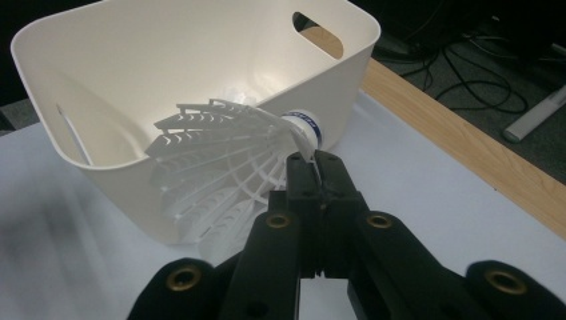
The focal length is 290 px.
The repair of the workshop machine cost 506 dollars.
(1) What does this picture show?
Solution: A black robotic gripper holds a white shuttlecock in front of an open, cream-colored plastic bin.
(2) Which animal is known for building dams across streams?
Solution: The beaver
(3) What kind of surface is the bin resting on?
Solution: It rests on a pale, whitish surface with a wooden edge.
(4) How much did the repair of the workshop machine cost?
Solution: The repair cost 506 dollars.
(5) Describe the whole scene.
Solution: A black gripper reaches in from the bottom of the view, with a white shuttlecock between its jaws. Behind it is a cream-colored plastic bin with handle holes, sitting on a pale surface with a light wooden edge. Dark cables lie on the floor in the background.
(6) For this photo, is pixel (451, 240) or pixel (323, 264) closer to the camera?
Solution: Pixel (323, 264).
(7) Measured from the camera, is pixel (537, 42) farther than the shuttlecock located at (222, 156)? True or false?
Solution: True.
